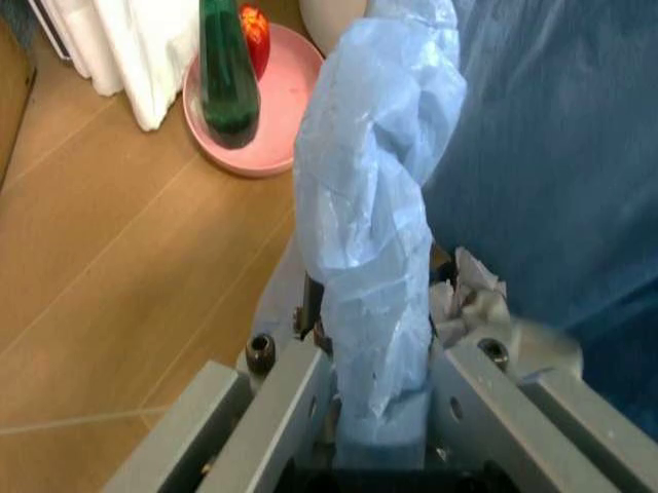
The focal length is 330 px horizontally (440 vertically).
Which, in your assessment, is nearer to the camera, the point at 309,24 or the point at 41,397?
the point at 41,397

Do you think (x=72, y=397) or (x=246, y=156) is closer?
(x=72, y=397)

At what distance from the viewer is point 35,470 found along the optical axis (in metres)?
0.33

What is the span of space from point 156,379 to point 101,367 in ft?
0.20

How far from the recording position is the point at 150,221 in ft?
1.41

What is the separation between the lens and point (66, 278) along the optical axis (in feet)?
1.29

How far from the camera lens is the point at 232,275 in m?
0.42

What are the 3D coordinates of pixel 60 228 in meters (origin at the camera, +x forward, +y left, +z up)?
(0.412, 0.331, 0.017)

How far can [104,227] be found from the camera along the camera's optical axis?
0.42 m

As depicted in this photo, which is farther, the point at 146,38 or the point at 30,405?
the point at 146,38

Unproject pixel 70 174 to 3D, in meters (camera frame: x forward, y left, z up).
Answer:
(0.437, 0.337, 0.072)

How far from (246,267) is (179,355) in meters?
0.11

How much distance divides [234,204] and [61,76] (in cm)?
30.4

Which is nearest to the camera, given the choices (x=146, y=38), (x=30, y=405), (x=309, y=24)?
(x=30, y=405)

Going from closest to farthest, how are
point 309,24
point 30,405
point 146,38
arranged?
point 30,405 < point 146,38 < point 309,24

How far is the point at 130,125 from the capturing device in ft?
1.55

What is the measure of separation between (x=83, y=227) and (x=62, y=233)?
0.080ft

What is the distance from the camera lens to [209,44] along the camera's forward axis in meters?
0.38

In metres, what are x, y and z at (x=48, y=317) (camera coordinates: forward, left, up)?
(0.377, 0.316, -0.061)

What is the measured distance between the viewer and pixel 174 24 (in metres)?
0.44

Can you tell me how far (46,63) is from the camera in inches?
19.29

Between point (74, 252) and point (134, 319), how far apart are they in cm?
10.4

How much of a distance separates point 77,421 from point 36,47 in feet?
1.40
